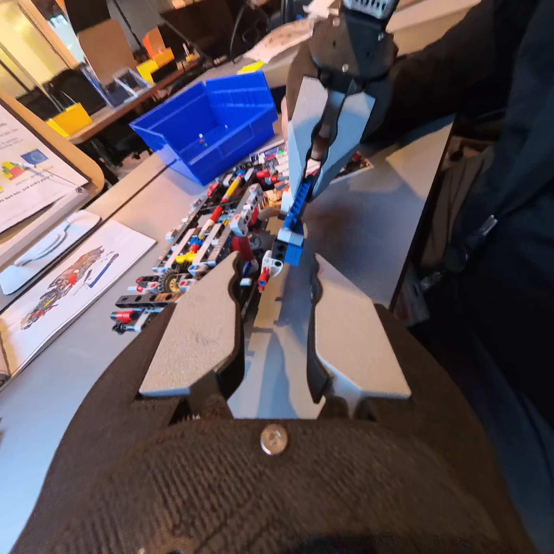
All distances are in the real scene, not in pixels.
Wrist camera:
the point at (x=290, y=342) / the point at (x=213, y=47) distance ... 949 millimeters.
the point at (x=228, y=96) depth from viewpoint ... 529 millimeters.
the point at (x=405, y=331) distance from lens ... 81 millimeters.
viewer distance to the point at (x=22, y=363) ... 300 millimeters.
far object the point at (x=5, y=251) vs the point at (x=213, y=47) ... The point at (x=213, y=47).
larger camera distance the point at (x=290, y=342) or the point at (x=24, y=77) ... The point at (x=24, y=77).
